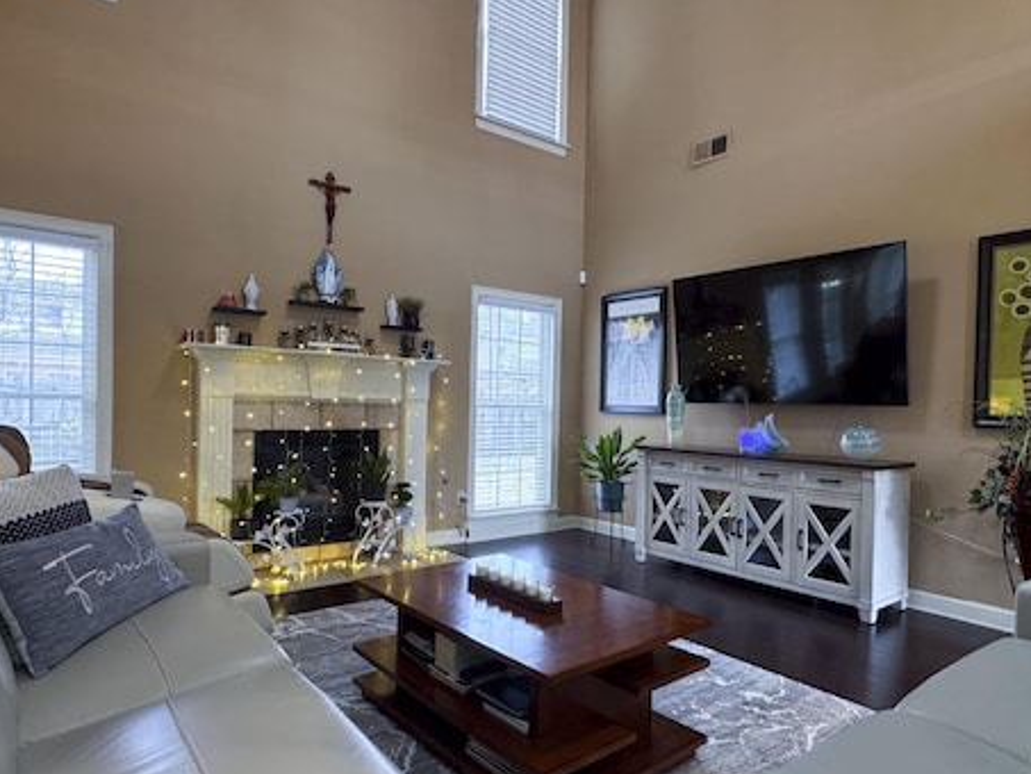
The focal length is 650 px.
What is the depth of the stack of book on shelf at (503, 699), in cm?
204.9
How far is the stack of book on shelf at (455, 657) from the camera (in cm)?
220.7
